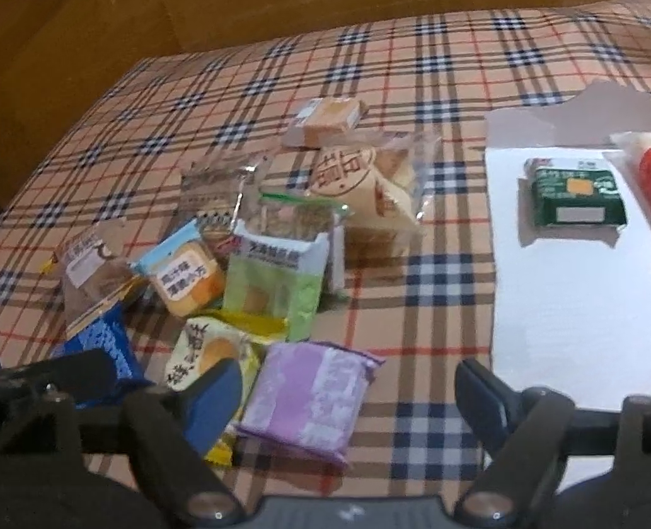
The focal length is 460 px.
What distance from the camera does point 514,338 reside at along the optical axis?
228 millimetres

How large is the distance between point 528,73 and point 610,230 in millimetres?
229

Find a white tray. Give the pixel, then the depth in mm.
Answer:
(605, 320), 218 mm

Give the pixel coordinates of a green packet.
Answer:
(575,200)

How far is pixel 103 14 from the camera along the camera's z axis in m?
0.74

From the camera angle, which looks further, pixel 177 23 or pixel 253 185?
pixel 177 23

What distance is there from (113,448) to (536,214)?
26.0 centimetres

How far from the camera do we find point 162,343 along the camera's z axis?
292 millimetres

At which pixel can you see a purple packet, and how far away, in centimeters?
[309, 399], 21.1 centimeters

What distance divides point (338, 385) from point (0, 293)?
355mm

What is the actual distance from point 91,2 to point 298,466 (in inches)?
35.51

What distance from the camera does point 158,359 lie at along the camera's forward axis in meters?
0.28

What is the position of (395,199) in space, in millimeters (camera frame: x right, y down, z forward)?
(40, -38, 270)

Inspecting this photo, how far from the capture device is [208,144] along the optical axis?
1.471 ft

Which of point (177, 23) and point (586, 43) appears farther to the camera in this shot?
point (177, 23)

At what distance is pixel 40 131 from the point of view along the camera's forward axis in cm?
91.1

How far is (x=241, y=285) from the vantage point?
26.4cm

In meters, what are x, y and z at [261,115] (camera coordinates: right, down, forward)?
(-0.066, -0.152, 0.464)

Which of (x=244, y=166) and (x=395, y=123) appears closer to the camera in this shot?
(x=244, y=166)

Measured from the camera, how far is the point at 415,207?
30.3 cm
